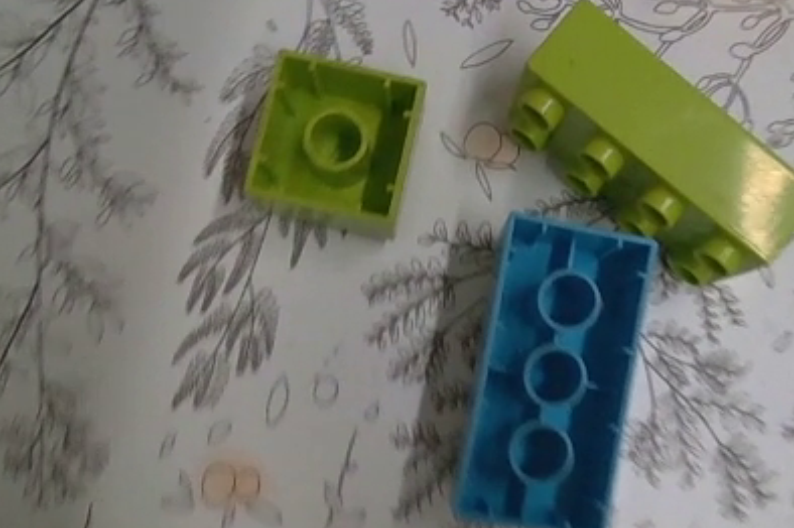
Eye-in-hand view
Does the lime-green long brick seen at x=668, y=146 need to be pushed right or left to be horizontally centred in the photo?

left

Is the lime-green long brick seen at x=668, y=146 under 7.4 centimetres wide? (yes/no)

yes

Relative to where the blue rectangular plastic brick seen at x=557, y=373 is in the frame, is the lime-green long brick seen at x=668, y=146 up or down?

up

